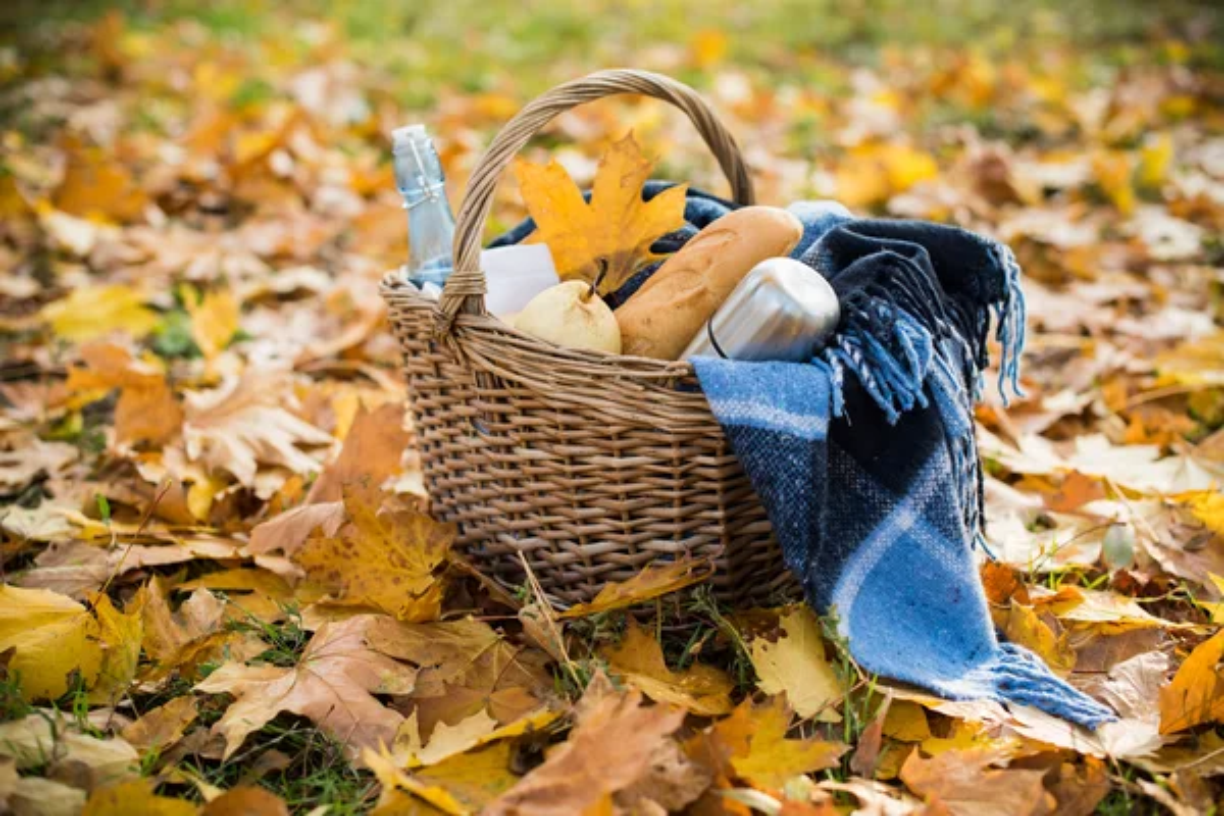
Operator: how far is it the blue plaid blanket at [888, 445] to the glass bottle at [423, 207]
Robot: approx. 0.50 m
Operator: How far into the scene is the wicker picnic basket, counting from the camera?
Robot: approx. 1.35 m
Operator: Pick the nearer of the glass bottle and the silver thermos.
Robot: the silver thermos
